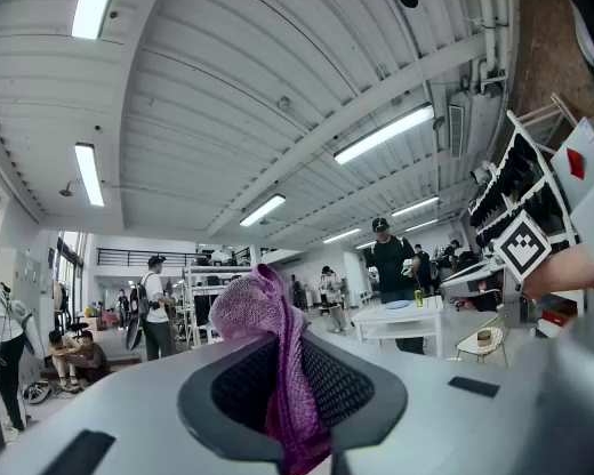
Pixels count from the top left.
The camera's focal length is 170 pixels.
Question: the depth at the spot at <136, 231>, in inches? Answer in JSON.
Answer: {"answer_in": 112.1}

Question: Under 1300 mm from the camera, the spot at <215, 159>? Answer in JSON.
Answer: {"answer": false}

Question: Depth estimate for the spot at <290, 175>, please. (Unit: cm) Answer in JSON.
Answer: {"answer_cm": 272.9}

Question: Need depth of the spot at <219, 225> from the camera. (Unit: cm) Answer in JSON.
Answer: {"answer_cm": 356.2}

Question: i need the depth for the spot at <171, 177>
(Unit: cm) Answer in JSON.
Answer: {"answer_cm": 209.8}

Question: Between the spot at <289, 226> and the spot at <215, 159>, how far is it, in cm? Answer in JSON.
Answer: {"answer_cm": 302.3}

